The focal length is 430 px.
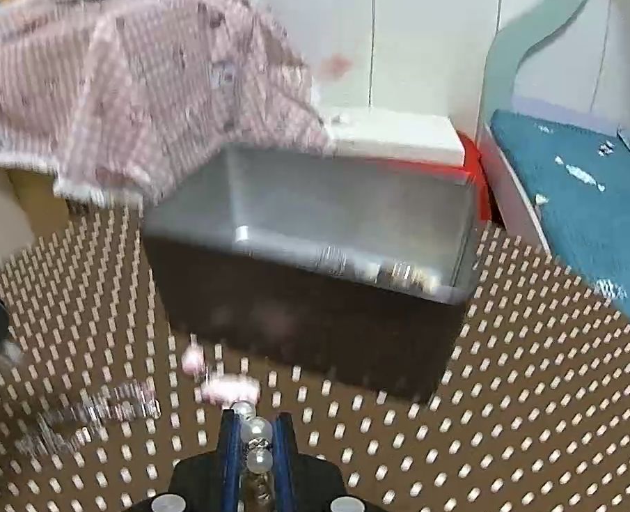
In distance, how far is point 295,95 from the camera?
114.6 cm

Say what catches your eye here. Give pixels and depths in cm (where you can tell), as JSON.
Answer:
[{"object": "chain", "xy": [95, 418]}, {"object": "metal box", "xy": [310, 296], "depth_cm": 16.6}, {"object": "brown polka-dot table", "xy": [568, 456], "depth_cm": 16.1}]

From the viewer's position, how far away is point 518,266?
26.4cm

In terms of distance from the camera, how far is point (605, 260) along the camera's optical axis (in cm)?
73.2

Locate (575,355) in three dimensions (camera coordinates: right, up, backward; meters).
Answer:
(0.151, -0.050, -0.210)

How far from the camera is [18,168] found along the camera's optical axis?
2.797ft

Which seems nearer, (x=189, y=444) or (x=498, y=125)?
(x=189, y=444)

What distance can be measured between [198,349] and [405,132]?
3.794 ft

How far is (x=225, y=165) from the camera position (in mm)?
244

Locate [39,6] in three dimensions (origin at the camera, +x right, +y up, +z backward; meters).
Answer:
(-0.684, 0.705, -0.832)

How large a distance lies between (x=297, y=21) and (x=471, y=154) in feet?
2.24

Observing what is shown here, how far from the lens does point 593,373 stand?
0.20 meters

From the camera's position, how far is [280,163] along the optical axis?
0.24 meters

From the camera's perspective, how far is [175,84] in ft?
2.67

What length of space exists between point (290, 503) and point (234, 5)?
1.13 metres

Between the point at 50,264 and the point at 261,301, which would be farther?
the point at 50,264

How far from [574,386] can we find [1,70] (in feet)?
3.36

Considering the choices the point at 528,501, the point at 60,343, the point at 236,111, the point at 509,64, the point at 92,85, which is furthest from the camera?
the point at 509,64
